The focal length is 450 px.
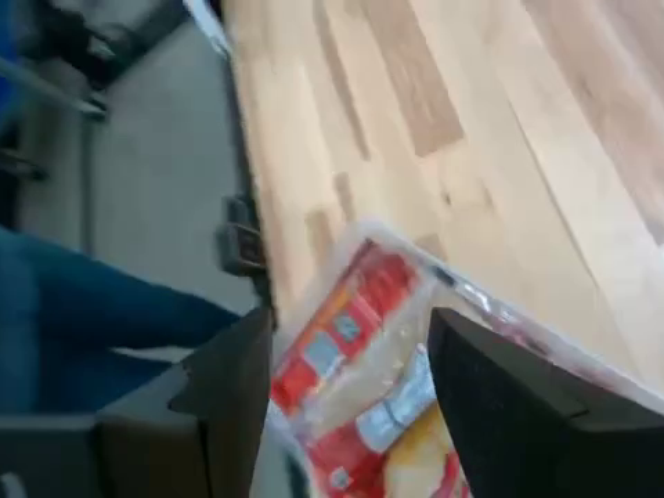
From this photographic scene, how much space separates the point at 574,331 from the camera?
0.335 metres

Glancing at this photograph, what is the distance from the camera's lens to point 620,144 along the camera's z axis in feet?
1.155

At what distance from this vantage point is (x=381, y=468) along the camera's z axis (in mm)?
372

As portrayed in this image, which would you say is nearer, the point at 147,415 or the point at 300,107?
the point at 147,415

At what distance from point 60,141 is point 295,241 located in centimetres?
277.6

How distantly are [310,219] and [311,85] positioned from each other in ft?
0.553

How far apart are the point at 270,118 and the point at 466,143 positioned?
247mm

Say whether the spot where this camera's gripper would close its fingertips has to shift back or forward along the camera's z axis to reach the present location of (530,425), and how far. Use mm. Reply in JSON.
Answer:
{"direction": "back", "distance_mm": 44}

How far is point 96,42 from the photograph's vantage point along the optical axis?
2.351 feet

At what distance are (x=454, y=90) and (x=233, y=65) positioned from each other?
1.074ft

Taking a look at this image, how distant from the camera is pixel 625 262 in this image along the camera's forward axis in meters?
0.331

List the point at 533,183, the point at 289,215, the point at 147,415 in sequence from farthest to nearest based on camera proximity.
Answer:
the point at 289,215
the point at 533,183
the point at 147,415

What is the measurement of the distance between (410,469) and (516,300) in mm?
159

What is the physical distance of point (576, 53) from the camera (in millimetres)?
387

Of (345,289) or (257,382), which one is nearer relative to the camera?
(257,382)

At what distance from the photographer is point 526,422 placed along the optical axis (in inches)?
2.62

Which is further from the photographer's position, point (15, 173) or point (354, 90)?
point (15, 173)

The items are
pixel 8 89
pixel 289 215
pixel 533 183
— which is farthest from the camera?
pixel 8 89

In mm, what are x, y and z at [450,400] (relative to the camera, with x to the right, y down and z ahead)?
(24, 31, 92)

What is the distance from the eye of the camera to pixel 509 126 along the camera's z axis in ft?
1.308

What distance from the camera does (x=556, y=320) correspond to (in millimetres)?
343

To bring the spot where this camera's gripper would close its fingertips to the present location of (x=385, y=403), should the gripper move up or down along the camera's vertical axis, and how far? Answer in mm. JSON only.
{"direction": "down", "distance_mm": 111}

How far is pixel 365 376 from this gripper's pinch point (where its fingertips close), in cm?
30.1

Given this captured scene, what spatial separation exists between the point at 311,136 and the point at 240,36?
23.0cm

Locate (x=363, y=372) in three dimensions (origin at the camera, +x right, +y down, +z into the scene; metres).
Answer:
(0.027, 0.110, 0.397)

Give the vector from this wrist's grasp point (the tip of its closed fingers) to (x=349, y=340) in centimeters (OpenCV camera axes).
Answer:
(1.1, 6.6, 30.5)

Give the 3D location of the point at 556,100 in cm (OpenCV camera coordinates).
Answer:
(18.8, -12.5, 38.4)
